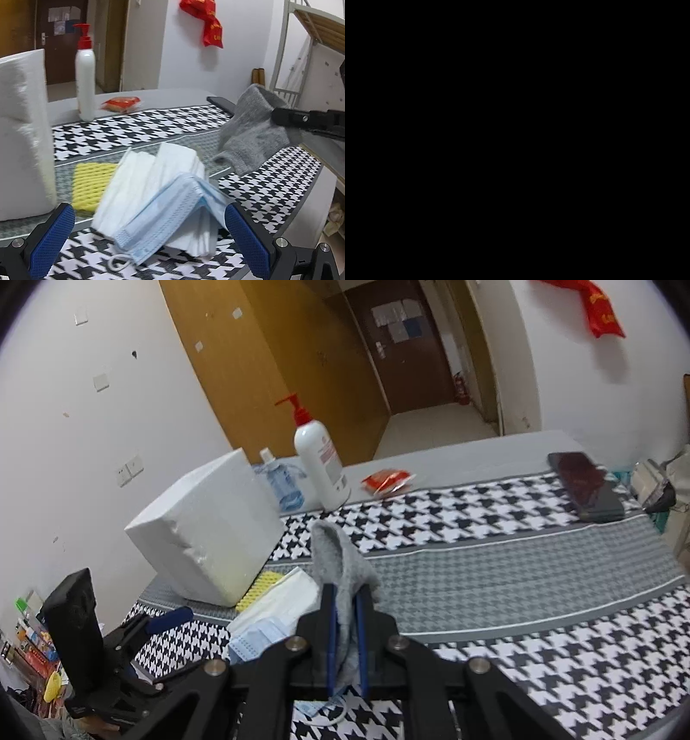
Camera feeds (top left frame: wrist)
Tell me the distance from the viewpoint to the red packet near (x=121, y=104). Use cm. ~38.8cm
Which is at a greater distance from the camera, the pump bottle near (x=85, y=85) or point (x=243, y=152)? the pump bottle near (x=85, y=85)
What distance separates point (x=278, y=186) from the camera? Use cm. ~26.1cm
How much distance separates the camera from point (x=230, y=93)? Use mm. ~1990mm
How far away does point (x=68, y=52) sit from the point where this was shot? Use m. ~2.855m
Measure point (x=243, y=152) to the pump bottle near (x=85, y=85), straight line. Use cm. ~28.7cm
